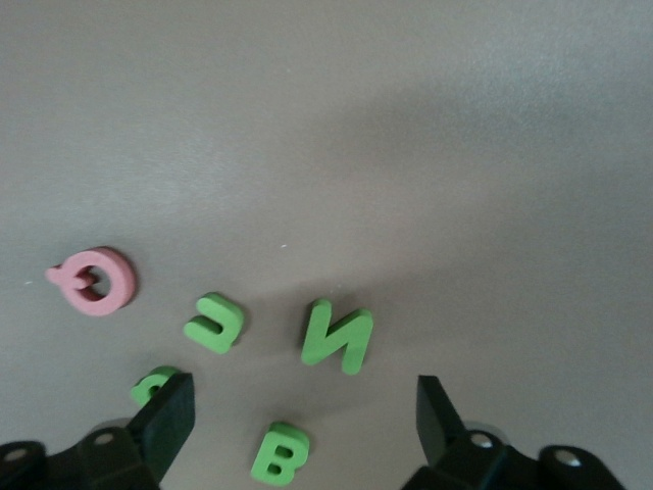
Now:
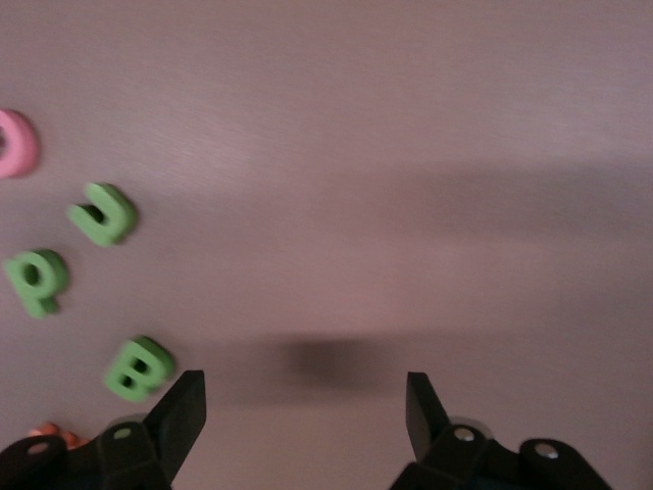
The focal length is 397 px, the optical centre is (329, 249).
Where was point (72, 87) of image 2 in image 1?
[159, 213]
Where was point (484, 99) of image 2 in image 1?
[555, 131]
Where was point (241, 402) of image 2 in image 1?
[382, 458]
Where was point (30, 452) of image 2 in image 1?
on the gripper
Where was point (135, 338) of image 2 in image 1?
[270, 427]
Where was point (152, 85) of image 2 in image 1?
[236, 193]
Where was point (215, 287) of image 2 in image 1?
[337, 361]
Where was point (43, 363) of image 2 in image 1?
[184, 470]
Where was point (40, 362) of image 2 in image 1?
[181, 470]
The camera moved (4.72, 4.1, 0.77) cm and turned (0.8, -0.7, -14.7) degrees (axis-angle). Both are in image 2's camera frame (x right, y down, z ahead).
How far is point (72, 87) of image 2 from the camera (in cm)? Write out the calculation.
Match in image 1: (159, 213)
Lens distortion: small
Without the rotation = (159, 213) rotated by (-0.8, 0.7, 14.7) degrees = (179, 178)
Disparity in x = 179 - 72 = 107 px
Pixels from centre = 179 - 329 = -150 px
Depth = (focal length * move right - pixels from centre * move ahead) / disparity = (397 * 4.72 - (-150) * 0.77) / 107 = (1873.84 - (-115.5)) / 107 = 1989.34 / 107 = 18.6 cm
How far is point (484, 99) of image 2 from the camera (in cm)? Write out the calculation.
Match in image 1: (555, 131)
Lens distortion: small
Without the rotation = (555, 131) rotated by (-0.8, 0.7, 14.7) degrees = (583, 198)
Disparity in x = 583 - 484 = 99 px
Pixels from centre = 583 - 329 = 254 px
Depth = (focal length * move right - pixels from centre * move ahead) / disparity = (397 * 4.72 - 254 * 0.77) / 99 = (1873.84 - 195.58) / 99 = 1678.26 / 99 = 17.0 cm
